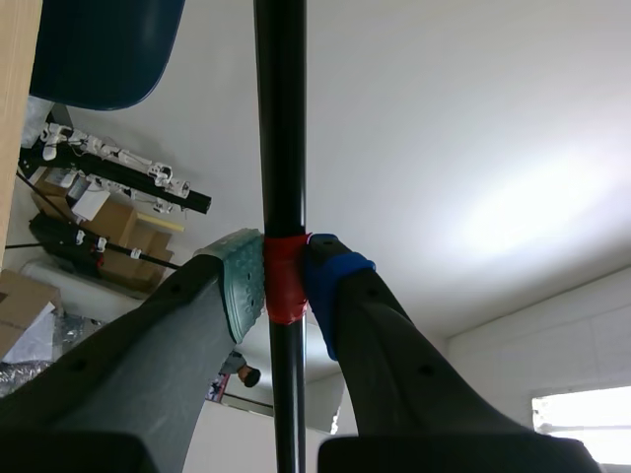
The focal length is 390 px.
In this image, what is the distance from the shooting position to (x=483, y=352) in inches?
92.40

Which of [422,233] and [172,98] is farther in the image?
[422,233]

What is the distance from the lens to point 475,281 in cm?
204.3

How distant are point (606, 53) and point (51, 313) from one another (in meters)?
2.389

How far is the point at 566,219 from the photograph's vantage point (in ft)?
4.949

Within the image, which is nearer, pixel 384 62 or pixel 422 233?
pixel 384 62

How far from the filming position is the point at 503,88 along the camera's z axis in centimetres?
112.6

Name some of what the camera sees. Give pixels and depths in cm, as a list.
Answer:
- long black rod (281,117): 10.5 cm

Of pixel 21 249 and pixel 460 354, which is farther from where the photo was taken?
pixel 460 354

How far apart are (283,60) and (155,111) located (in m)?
1.613

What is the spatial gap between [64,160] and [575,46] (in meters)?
1.929

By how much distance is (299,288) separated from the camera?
0.125 metres

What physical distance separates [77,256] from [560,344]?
2532mm

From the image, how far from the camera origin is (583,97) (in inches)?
42.98

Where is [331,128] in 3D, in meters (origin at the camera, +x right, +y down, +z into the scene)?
(0.037, -0.384, 1.398)

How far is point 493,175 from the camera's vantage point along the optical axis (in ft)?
4.642

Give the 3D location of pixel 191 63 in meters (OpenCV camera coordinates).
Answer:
(-0.436, -0.575, 1.286)

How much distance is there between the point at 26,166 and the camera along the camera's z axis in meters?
1.666
